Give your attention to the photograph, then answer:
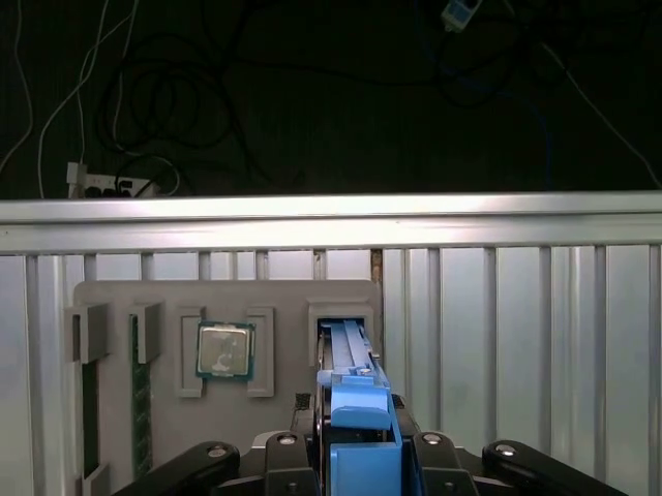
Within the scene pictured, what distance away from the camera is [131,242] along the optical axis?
0.281m

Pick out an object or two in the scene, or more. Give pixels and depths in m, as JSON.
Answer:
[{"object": "thin green memory stick", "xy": [136, 393], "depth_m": 0.255}, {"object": "square processor chip", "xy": [223, 349], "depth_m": 0.263}, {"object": "counter", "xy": [517, 340], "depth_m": 0.288}, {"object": "grey tray", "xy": [290, 295], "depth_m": 0.276}]

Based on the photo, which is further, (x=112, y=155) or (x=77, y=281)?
(x=112, y=155)

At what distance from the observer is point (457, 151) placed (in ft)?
3.655

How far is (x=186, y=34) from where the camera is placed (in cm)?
108.5

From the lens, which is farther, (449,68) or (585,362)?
(449,68)

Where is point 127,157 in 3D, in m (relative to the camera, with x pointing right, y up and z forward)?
(-0.548, 0.258, 1.094)

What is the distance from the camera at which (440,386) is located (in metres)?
0.288

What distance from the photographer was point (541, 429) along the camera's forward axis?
0.290 metres

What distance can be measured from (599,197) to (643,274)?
2.54 inches

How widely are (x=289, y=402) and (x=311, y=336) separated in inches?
2.58

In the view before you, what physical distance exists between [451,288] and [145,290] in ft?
0.687

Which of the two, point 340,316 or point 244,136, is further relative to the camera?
point 244,136

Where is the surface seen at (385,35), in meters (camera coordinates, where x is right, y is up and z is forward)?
(0.146, 0.587, 1.094)

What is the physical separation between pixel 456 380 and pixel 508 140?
100.4 centimetres

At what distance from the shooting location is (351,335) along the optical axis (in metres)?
0.208

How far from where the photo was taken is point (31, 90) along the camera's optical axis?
1.093m

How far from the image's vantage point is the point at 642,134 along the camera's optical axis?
3.702 ft
